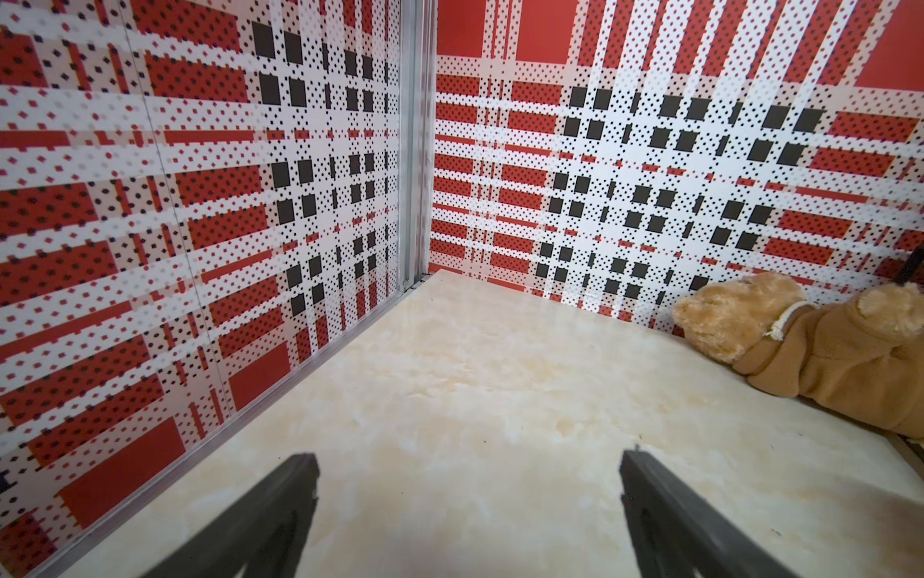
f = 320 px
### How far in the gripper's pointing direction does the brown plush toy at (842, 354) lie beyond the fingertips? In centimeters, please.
18.1 cm.

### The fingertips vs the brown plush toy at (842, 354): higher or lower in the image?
In the image, the fingertips appear lower than the brown plush toy at (842, 354).

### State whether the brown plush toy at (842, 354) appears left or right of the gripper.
Going by the photo, right.

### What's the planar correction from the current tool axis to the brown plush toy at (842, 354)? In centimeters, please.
It's 35.6 cm to the right and 10.3 cm down in the gripper's frame.

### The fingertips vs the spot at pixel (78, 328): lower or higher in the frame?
In the frame, the fingertips appear lower than the spot at pixel (78, 328).

